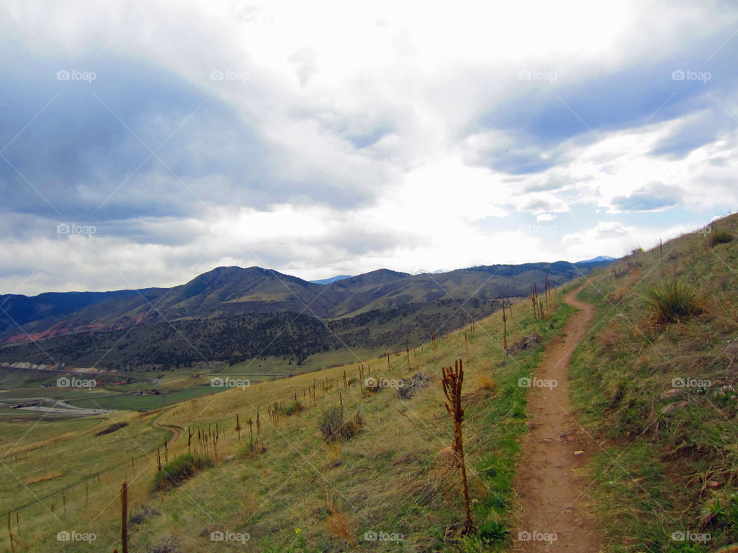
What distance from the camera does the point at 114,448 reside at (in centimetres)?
3108

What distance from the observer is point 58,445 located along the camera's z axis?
3638 centimetres

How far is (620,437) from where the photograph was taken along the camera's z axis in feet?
19.9

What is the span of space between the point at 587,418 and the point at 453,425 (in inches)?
108

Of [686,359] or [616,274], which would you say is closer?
[686,359]

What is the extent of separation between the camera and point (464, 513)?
5145 mm

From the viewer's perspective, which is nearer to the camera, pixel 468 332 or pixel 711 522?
pixel 711 522

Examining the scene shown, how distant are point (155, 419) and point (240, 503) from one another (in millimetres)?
37803

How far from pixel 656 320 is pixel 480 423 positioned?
15.8 feet

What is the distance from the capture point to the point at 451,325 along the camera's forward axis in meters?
77.2

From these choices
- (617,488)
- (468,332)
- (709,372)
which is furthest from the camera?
(468,332)

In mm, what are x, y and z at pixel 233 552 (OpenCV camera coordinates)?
(-2383, 4853, 6414)

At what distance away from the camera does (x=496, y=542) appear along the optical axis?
4.54m

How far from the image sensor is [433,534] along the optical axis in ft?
16.4

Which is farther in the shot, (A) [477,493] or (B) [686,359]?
(B) [686,359]

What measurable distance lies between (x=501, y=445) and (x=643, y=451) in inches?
87.6

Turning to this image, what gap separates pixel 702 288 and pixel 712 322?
2.74 m

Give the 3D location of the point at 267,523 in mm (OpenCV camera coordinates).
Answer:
(-1997, 4845, 7160)

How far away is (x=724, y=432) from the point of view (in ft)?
15.4

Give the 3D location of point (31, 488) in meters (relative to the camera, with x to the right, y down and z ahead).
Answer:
(-21.53, 13.58, 23.33)

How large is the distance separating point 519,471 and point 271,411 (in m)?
18.6

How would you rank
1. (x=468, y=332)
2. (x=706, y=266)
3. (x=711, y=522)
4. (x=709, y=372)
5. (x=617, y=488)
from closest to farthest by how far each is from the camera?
(x=711, y=522) < (x=617, y=488) < (x=709, y=372) < (x=706, y=266) < (x=468, y=332)

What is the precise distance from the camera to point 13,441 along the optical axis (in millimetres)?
43531
